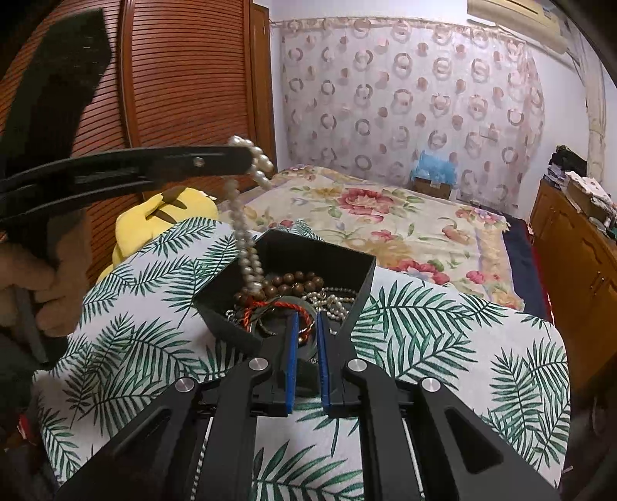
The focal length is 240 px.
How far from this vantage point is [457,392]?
156 millimetres

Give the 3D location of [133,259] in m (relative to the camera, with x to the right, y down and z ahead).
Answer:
(-0.306, 0.000, 0.336)

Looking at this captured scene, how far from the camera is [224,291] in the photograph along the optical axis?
226 millimetres

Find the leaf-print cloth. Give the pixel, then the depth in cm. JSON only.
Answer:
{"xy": [444, 347], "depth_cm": 19.5}

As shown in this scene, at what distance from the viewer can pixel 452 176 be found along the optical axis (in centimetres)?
152.1

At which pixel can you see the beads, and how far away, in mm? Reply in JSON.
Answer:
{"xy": [297, 287], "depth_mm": 239}

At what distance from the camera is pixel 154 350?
204 mm

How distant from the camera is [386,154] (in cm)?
178.2

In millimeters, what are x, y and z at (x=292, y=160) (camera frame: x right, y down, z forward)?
(-145, -991, 2229)

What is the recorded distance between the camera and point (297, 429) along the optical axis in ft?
0.49

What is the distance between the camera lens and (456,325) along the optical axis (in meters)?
0.21

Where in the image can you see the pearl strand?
(247, 231)

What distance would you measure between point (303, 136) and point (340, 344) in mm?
2265

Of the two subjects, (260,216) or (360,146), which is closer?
(260,216)

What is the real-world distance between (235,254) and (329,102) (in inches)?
76.80

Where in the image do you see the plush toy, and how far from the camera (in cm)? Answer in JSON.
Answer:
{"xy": [162, 220], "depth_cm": 61.4}

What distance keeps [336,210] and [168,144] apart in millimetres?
782

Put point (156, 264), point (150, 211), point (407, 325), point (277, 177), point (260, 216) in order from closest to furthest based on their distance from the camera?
point (407, 325)
point (156, 264)
point (150, 211)
point (260, 216)
point (277, 177)

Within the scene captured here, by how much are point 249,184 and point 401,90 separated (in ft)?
4.58

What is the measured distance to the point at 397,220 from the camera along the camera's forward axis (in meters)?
0.96

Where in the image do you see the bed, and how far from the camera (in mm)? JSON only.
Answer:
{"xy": [386, 220], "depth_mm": 964}

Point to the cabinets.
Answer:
[579,262]

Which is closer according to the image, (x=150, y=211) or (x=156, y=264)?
(x=156, y=264)
